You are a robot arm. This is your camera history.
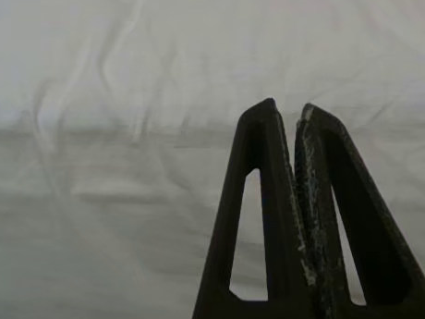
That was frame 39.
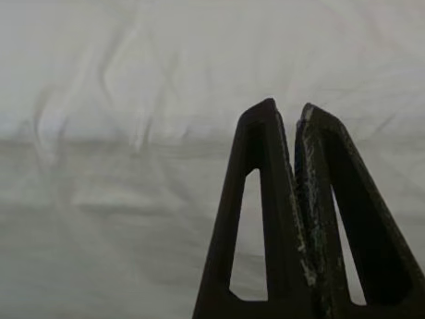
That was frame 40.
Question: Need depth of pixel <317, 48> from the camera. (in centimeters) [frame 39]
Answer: 40.0

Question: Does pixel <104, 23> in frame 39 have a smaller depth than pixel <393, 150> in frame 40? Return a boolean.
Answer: False

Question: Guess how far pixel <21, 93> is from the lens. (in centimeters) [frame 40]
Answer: 40.7

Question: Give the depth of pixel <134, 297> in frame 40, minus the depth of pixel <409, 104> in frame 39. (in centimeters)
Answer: 7.4

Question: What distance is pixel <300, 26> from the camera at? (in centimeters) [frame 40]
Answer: 41.6

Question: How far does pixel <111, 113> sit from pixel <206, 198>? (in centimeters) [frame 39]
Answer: 8.5

